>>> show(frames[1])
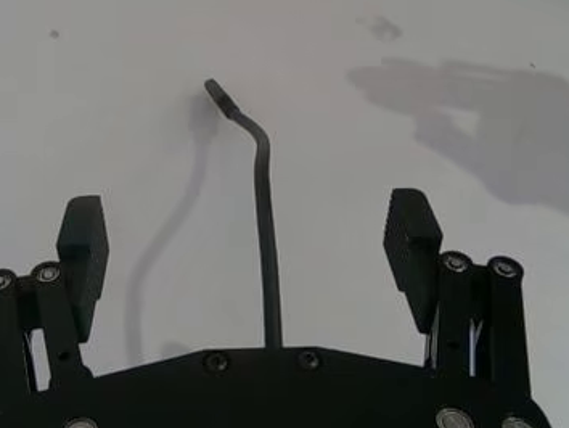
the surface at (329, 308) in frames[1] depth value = 10 in
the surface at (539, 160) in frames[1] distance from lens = 12 in
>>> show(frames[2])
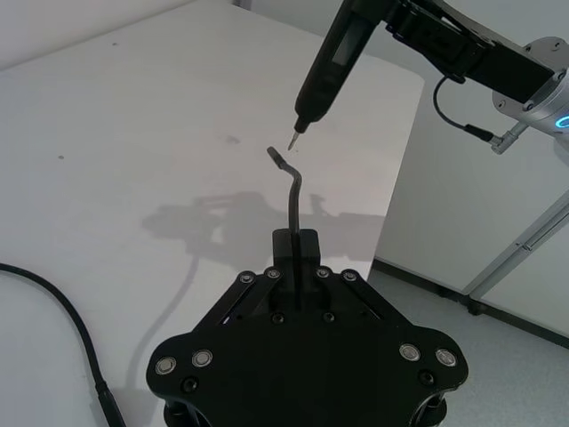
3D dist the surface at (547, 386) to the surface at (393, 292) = 20 in
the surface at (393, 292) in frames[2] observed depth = 45 in
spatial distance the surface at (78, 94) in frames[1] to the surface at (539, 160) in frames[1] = 9 in
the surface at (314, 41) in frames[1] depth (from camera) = 14 in
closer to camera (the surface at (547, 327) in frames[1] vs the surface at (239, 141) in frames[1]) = the surface at (547, 327) in frames[1]
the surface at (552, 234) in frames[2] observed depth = 34 in
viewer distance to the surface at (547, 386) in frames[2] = 40 in
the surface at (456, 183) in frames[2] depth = 35 in
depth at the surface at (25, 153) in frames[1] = 11 in
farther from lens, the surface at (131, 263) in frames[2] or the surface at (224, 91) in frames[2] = the surface at (224, 91) in frames[2]
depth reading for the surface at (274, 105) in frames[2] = 20 in
